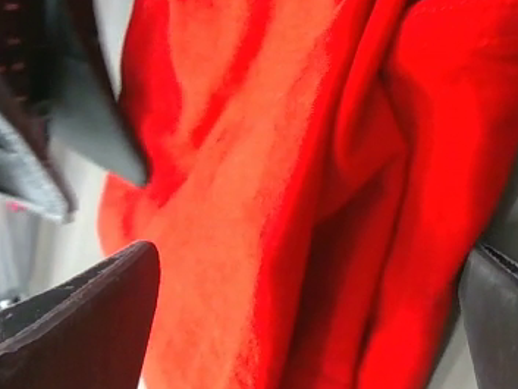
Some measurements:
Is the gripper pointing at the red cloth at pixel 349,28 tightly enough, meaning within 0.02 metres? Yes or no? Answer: No
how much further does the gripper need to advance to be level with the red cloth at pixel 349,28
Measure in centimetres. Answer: 3.2 centimetres
